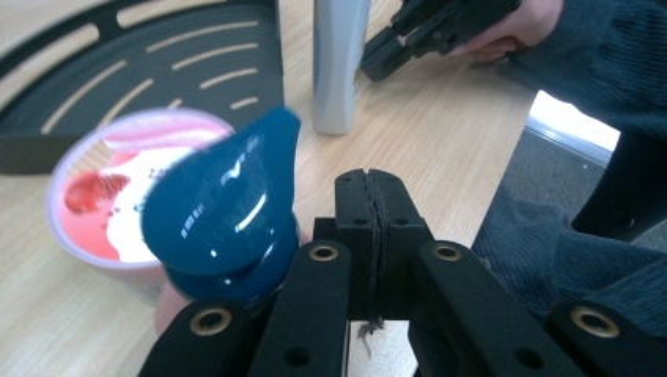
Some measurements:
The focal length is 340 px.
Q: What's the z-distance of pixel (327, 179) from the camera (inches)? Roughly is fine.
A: 10 in.
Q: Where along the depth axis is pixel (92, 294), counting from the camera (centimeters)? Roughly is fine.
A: 20 cm.
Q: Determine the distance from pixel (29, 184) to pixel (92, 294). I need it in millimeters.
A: 107 mm.
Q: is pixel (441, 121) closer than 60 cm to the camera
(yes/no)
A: Yes.
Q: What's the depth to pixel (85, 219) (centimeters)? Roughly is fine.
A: 16 cm.
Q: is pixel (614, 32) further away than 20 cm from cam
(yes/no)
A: Yes.
